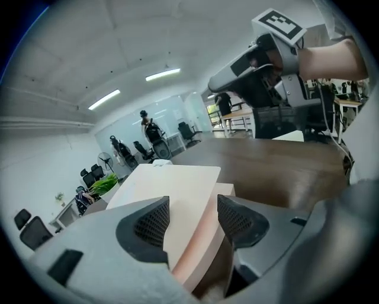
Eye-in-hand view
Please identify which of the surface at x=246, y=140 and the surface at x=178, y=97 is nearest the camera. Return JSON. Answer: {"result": "surface at x=246, y=140"}
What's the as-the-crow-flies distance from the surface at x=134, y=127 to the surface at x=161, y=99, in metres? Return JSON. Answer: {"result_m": 1.72}
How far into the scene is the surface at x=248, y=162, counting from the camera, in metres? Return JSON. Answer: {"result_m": 0.29}
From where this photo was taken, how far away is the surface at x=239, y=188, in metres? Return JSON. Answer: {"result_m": 0.22}
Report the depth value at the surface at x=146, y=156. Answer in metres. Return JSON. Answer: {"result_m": 3.24}
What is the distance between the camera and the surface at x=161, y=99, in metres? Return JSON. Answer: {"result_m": 3.54}
